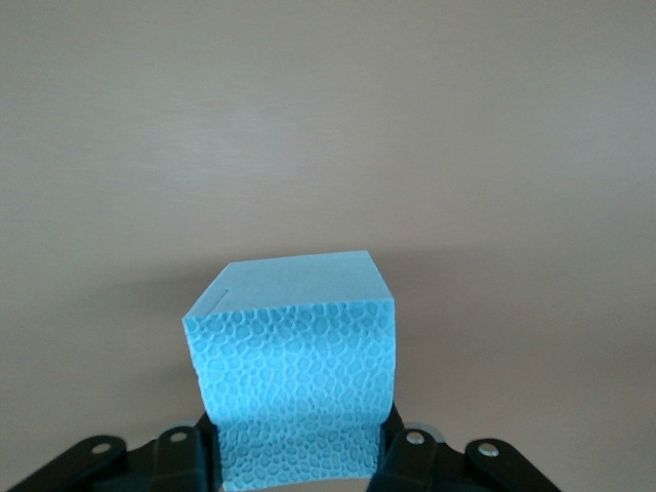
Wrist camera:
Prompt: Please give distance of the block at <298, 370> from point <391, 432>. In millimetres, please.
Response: 35

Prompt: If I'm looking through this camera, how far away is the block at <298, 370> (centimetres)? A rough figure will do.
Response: 12

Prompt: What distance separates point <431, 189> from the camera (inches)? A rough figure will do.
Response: 11

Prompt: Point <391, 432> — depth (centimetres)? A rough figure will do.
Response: 12

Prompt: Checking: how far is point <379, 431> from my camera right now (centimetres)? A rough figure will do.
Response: 13

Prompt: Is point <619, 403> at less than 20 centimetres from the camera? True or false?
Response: false

